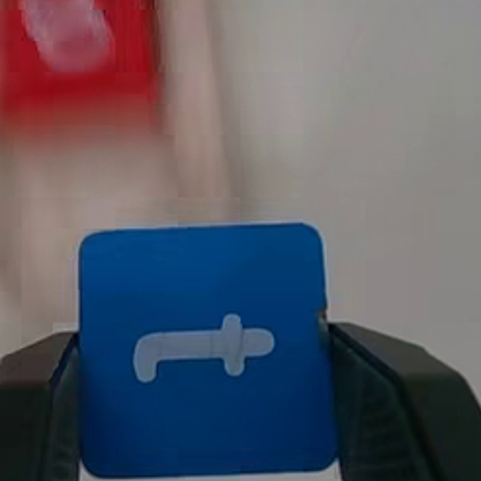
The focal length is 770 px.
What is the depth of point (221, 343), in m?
0.097
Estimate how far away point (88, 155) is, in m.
0.161
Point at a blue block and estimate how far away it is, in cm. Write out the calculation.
Pixel: (202, 349)
Edges: (202, 227), (209, 473)
Apparent size = sqrt((209 - 202)^2 + (473 - 227)^2) = 246 px
Real size ≈ 3.2 cm
Distance = focal length * real size / apparent size = 770 * 3.2 / 246 = 10.0 cm
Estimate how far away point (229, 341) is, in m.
0.097
